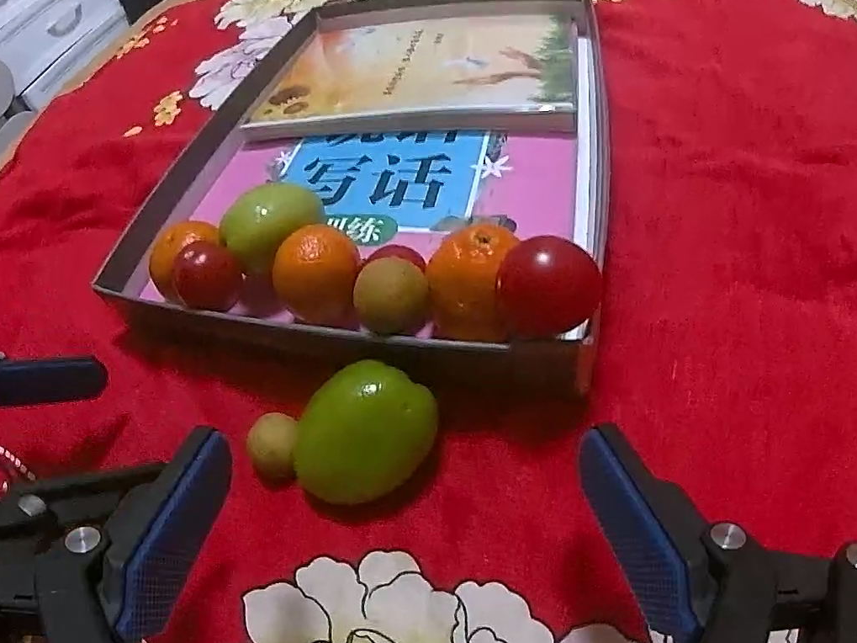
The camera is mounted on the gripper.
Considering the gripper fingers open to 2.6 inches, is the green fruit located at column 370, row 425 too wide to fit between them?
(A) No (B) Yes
A
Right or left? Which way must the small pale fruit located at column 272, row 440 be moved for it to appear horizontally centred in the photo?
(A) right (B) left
A
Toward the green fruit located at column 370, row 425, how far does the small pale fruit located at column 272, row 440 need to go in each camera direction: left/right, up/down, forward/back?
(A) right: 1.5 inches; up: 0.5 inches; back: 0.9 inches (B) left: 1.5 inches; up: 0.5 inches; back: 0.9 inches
A
